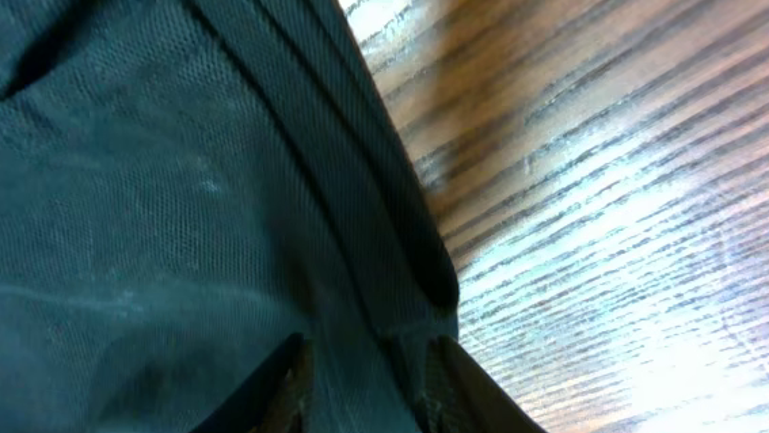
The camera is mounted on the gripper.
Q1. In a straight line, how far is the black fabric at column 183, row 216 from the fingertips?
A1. 2.0 inches

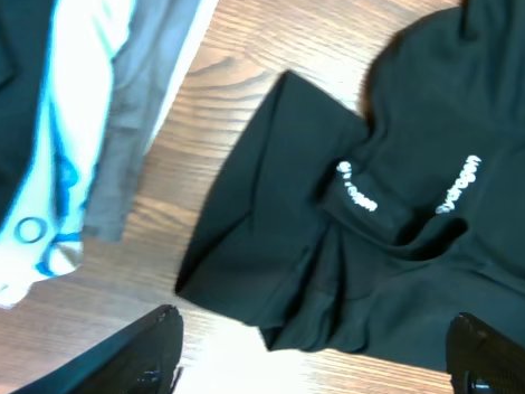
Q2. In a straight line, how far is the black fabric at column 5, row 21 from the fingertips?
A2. 7.3 inches

